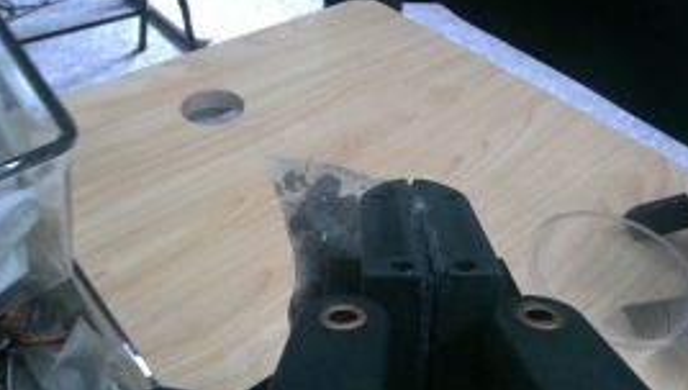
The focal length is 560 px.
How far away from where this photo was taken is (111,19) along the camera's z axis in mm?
1604

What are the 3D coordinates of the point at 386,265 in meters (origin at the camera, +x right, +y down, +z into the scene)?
(0.006, 0.011, 0.083)

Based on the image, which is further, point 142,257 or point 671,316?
point 142,257

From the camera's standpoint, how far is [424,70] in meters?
0.510

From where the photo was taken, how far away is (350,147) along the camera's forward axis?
0.423m

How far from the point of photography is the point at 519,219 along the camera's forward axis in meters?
0.379

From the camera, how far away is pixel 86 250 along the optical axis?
337mm

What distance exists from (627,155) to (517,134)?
0.291 ft

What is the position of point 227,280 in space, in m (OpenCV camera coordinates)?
(-0.068, 0.050, 0.326)

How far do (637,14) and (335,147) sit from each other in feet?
3.443

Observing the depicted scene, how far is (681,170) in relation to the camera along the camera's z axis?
1.414 ft

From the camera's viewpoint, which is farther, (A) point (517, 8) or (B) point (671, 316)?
(A) point (517, 8)

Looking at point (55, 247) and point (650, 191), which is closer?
point (55, 247)

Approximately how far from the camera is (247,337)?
299 mm

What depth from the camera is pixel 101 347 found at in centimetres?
17.9

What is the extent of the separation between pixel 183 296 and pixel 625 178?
329mm
